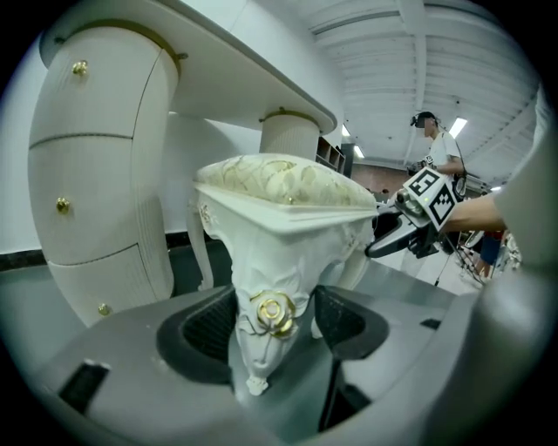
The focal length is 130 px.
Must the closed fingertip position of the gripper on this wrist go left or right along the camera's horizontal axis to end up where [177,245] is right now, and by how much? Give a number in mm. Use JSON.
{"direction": "left", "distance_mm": 537}

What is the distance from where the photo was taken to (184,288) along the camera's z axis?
0.38 meters

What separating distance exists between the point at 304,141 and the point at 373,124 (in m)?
3.54

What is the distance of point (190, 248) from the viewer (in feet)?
2.06

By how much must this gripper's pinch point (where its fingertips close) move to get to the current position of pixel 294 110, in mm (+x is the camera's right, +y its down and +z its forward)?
(59, -494, 317)

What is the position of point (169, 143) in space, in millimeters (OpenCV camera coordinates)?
(-530, -387, 484)

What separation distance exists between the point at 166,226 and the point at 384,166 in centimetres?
606.4

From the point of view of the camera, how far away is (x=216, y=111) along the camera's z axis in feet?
1.51

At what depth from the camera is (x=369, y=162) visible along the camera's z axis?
14.049 ft

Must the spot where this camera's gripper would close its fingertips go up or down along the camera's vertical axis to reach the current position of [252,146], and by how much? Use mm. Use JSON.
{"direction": "up", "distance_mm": 560}

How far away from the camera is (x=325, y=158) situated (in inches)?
50.30

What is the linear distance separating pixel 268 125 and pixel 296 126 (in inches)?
4.78

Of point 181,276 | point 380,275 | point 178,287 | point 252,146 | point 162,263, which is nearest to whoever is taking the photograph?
point 162,263

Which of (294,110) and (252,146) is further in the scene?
(252,146)

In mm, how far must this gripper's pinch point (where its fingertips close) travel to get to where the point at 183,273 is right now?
543

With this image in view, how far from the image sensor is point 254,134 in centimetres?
78.6

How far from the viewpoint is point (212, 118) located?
0.53 metres

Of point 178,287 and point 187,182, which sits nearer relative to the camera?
point 178,287

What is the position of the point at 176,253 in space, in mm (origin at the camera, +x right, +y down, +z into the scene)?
(-500, 157, 552)

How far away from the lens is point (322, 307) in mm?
77

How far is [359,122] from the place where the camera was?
97.77 inches

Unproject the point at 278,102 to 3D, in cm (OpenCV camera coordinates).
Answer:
(0.4, -43.6, 38.3)

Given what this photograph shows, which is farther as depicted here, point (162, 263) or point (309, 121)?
point (309, 121)

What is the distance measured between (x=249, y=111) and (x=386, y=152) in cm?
510.5

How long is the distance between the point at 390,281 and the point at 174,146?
136.7 cm

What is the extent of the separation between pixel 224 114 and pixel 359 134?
4153 mm

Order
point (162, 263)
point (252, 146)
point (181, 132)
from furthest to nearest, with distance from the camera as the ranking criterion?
point (252, 146)
point (181, 132)
point (162, 263)
